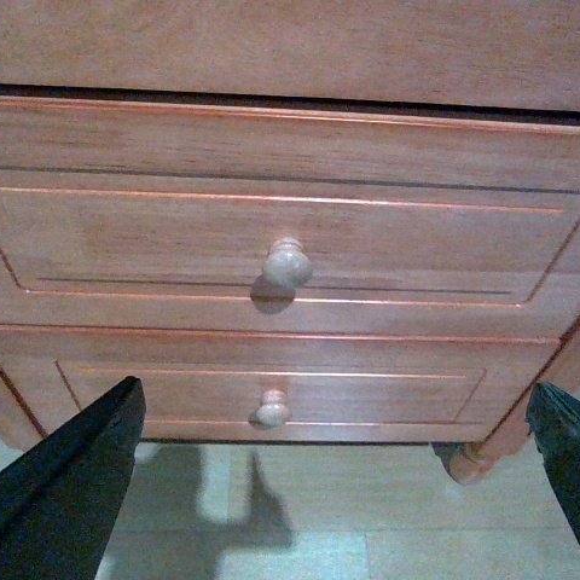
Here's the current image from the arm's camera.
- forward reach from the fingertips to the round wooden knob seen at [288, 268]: 13.3 centimeters
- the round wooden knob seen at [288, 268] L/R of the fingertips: left
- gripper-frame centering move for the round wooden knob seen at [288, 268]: left: 1.1 centimeters and down: 3.6 centimeters
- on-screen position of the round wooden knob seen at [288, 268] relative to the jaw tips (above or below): above
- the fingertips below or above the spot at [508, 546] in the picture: above
